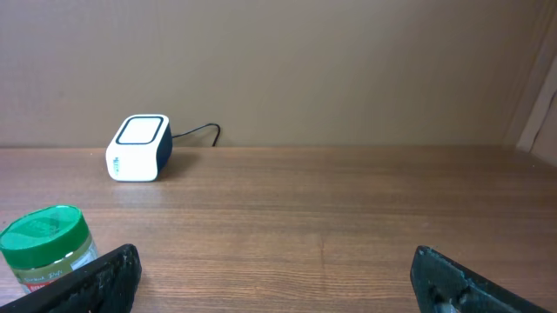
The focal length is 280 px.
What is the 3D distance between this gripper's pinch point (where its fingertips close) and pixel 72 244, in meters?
0.262

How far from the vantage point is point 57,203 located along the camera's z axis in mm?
447

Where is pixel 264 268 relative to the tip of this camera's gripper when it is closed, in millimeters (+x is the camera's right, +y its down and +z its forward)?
(-13, 96, 234)

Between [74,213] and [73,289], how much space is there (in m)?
0.272

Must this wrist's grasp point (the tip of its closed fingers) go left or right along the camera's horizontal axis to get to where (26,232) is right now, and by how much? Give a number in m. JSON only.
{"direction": "left", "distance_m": 0.233}

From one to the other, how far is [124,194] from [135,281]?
0.430m

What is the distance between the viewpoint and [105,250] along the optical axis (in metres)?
0.352

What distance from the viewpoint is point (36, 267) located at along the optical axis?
9.85 inches

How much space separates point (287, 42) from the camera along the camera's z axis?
0.557 meters

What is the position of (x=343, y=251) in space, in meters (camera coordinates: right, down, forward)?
(0.084, 0.120, 0.351)

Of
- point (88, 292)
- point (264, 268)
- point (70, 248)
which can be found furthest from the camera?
point (264, 268)

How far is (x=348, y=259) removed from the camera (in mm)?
339

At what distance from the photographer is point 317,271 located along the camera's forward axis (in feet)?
1.059

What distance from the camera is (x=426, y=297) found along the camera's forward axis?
0.086 m

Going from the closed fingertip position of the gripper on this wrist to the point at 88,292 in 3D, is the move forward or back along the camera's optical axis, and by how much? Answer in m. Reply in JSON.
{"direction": "back", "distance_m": 0.025}

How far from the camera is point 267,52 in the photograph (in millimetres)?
565

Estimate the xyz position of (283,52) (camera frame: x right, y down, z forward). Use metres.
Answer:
(0.015, -0.207, 0.565)

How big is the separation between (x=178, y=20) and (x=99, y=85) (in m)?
0.226

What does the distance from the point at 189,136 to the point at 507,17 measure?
68.6cm

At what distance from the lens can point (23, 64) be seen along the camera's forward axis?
578 mm

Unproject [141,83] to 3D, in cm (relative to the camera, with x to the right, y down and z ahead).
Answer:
(-28.4, -15.2, 59.4)

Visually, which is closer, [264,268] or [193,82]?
[264,268]

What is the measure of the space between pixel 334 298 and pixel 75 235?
0.866 feet

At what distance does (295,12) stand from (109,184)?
0.466m

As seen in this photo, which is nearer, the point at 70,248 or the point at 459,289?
the point at 459,289

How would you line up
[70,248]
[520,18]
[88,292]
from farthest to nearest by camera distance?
[520,18], [70,248], [88,292]

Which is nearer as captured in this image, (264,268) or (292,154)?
(264,268)
